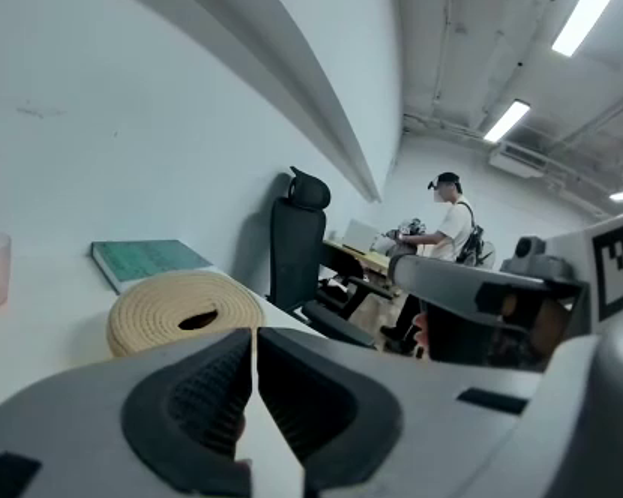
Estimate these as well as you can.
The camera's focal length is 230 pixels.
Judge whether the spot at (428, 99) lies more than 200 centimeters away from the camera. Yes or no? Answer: Yes
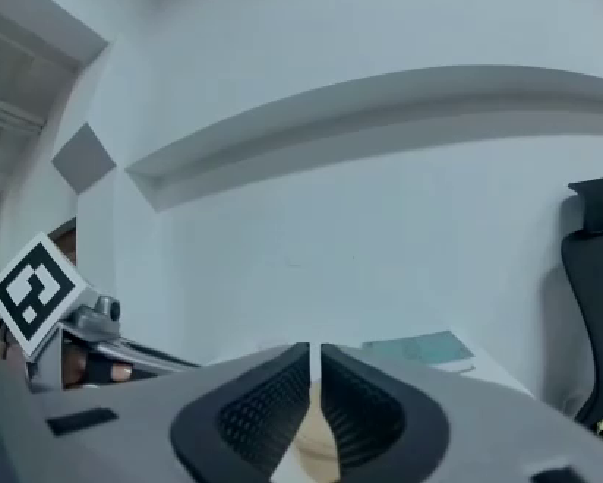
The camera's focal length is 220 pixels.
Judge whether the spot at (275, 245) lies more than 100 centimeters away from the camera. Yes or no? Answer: No
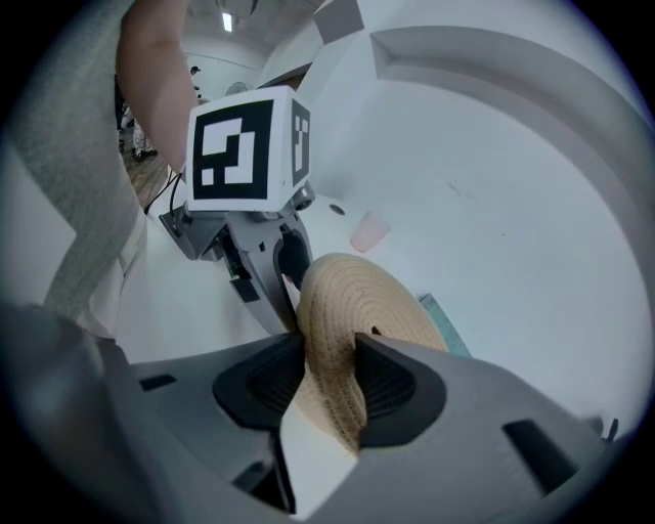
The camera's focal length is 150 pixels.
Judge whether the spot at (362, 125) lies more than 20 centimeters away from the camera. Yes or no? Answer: Yes
